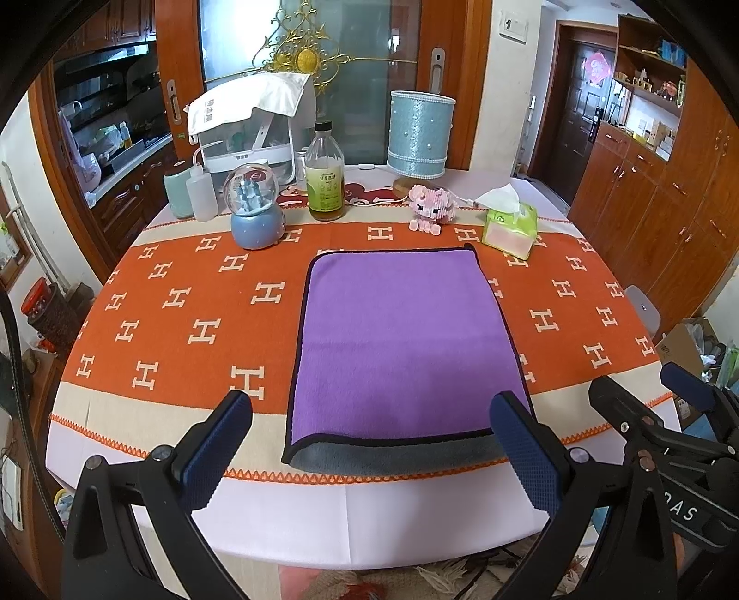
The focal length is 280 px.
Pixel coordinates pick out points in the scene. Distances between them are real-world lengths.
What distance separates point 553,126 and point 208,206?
350.7cm

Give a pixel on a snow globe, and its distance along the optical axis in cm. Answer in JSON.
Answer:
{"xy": [257, 207], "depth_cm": 44.1}

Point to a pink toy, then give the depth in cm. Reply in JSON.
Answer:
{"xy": [432, 207], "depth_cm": 49.0}

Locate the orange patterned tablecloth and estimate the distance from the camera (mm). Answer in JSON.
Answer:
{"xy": [175, 318], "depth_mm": 380}

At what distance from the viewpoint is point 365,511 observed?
0.23 meters

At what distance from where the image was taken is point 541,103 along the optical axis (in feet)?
6.66

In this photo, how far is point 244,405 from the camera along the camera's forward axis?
103 millimetres

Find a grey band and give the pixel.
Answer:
(393,454)

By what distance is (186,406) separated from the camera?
293 millimetres

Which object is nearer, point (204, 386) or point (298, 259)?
point (204, 386)

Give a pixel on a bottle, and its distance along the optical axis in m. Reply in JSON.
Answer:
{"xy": [325, 173], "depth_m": 0.459}

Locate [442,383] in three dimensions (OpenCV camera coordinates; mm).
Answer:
(89, 85, 324)

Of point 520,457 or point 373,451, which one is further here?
point 373,451

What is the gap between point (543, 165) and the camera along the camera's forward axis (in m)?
2.58

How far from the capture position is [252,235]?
1.481 ft

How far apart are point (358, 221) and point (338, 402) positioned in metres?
0.37

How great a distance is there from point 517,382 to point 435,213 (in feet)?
1.09

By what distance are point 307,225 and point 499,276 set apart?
37.2 centimetres

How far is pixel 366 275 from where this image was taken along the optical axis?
17.15 inches

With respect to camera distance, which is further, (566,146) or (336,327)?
(566,146)

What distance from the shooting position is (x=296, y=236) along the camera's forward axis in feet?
1.68

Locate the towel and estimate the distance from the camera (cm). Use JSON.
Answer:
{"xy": [402, 336], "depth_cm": 36.6}

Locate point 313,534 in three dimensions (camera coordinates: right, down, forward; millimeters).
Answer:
(-53, 220, 215)
